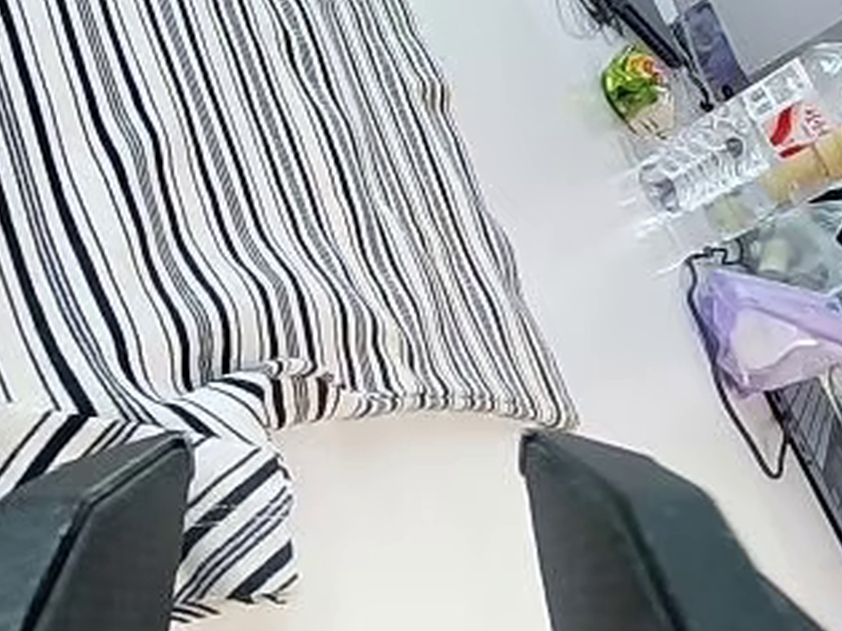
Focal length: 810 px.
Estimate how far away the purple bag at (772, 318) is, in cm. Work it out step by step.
Physical size: about 9.5 cm
Edge pixels: (759, 278), (795, 384)
Size in the image = sqrt((795 - 759)^2 + (384 - 278)^2) = 112 px
Distance = focal length * physical size / size in the image = 810 * 9.5 / 112 = 68.7 cm
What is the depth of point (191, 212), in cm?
23.6
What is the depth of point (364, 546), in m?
0.235
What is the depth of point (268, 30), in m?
0.314
